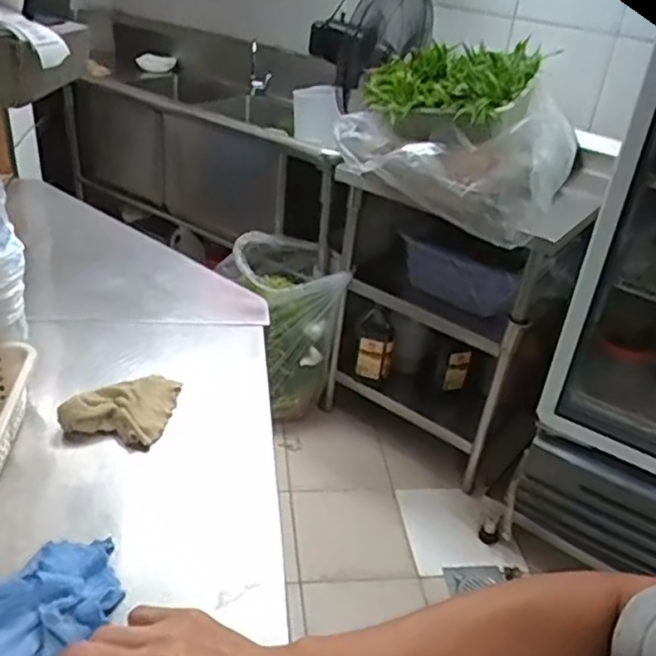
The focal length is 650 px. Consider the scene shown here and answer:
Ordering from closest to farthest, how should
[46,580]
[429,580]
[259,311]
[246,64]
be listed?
[46,580], [259,311], [429,580], [246,64]

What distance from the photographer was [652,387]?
1379 millimetres

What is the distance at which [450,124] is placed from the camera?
1.353 metres

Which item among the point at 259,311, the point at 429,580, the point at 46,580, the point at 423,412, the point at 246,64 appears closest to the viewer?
the point at 46,580

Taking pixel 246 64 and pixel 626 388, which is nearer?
pixel 626 388

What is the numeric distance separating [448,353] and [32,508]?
131.2 cm

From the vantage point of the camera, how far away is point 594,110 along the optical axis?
194.5cm

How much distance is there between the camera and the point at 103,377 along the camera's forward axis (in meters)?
0.929

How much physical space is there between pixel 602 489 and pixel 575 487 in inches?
2.29

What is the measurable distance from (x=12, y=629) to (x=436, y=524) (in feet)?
4.377

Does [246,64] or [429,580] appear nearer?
[429,580]

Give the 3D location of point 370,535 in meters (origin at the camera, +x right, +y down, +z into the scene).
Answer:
(0.111, 0.540, 1.703)

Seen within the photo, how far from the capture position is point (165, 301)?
998mm

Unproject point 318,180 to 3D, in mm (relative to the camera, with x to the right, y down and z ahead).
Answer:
(-25, -385, 1706)

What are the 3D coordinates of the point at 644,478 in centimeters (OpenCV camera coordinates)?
(66.2, 31.5, 136.5)

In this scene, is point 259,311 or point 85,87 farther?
point 85,87

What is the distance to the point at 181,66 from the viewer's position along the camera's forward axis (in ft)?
7.887

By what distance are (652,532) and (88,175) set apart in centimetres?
212.4

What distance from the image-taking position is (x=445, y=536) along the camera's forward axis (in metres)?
1.687

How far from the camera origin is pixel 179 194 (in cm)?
221.3

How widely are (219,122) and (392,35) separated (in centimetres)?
54.0

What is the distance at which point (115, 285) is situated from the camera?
0.979m

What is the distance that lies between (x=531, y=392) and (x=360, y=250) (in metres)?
0.596
